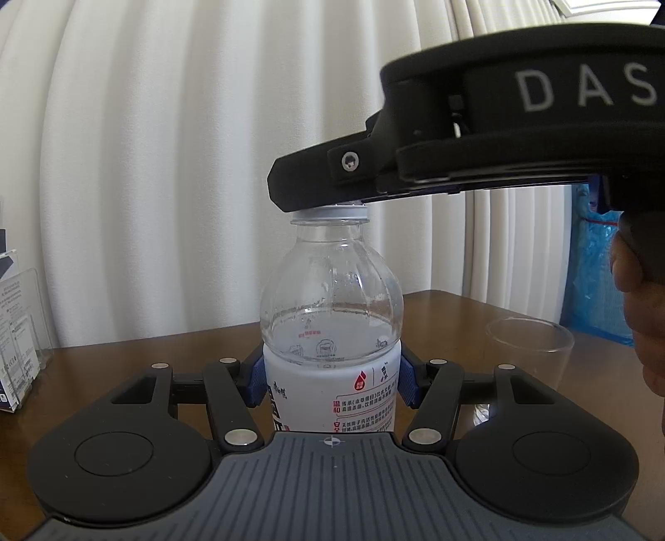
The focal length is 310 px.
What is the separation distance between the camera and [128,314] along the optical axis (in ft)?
1.277

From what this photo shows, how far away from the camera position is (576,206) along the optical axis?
1019 millimetres

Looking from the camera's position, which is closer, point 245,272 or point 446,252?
point 245,272

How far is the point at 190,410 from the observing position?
23.7 cm

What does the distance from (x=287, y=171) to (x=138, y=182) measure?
38.2 centimetres

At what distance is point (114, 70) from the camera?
1.001ft

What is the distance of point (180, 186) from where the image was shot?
0.415 meters

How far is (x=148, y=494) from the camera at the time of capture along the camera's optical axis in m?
0.038

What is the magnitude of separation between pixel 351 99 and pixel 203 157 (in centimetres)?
28.8

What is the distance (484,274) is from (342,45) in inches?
23.13

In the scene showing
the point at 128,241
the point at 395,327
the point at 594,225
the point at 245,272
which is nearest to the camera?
the point at 395,327

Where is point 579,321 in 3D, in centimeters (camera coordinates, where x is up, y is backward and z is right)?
(-19.6, -104.1, 108.8)

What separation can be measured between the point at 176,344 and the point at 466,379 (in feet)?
1.278

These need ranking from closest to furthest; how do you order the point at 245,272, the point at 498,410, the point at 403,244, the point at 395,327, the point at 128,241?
the point at 498,410, the point at 395,327, the point at 128,241, the point at 245,272, the point at 403,244

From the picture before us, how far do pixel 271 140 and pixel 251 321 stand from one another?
0.972 ft

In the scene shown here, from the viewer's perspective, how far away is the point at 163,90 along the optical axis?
0.356 metres

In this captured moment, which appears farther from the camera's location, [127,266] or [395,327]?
[127,266]

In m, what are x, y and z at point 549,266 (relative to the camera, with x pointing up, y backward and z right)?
(0.037, -0.927, 0.784)

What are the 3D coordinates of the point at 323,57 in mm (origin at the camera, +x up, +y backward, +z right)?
(406, -468, -19)

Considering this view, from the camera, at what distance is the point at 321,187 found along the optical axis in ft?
0.299

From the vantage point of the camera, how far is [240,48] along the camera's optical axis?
15.46 inches

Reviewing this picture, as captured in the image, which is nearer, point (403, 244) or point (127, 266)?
point (127, 266)

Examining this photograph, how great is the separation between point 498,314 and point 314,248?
47.1cm
